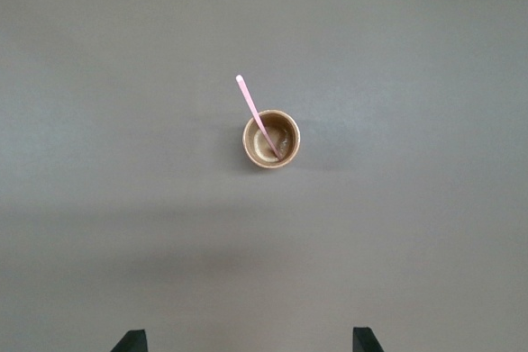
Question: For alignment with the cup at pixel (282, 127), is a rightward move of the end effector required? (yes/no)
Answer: yes

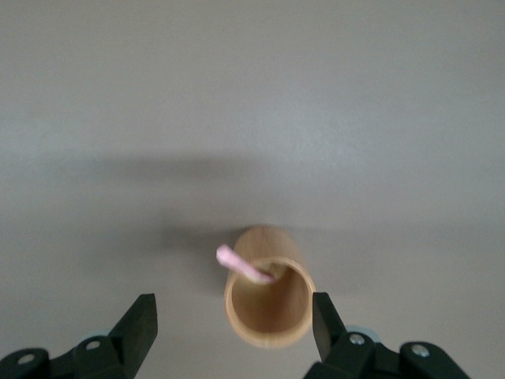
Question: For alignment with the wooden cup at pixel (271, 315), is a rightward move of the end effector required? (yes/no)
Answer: yes

